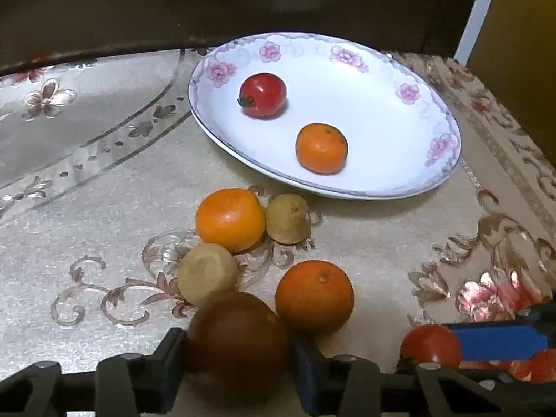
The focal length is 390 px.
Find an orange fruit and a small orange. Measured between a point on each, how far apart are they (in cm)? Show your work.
Orange fruit: at (229, 217), depth ≈ 18.0 cm
Small orange: at (313, 296), depth ≈ 15.8 cm
Gap across the image ≈ 4.9 cm
Depth gap = 18.0 − 15.8 = 2.2 cm
Distance = √(gap across the image² + depth gap²) = √(4.9² + 2.2²) = 5.4 cm
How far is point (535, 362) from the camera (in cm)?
16.5
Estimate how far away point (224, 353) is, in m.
0.13
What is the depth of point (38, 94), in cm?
25.8
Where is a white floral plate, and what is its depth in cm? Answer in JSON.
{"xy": [398, 128], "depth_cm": 25.5}
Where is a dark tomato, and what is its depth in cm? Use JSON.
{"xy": [261, 92], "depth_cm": 23.4}
